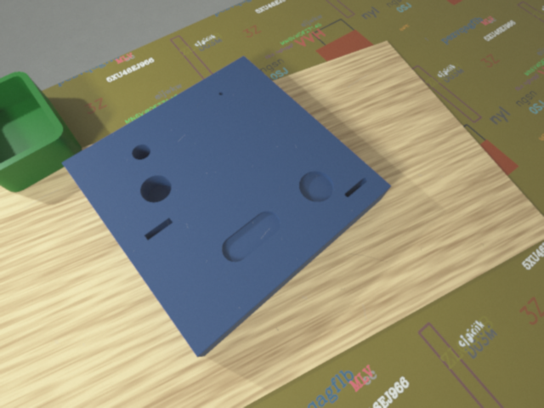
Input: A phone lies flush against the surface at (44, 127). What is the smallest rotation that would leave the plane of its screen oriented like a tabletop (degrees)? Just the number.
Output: 0
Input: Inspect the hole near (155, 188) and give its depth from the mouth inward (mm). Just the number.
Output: 18
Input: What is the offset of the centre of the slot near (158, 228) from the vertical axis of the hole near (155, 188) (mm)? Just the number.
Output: 37
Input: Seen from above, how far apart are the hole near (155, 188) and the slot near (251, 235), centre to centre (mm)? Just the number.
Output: 91
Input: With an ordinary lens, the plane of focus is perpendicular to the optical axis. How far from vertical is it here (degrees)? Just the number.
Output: 65
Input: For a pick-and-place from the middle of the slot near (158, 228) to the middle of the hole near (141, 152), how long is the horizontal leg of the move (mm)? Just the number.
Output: 77
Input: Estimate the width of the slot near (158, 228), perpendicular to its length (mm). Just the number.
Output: 6
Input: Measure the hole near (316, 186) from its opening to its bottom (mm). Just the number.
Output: 5
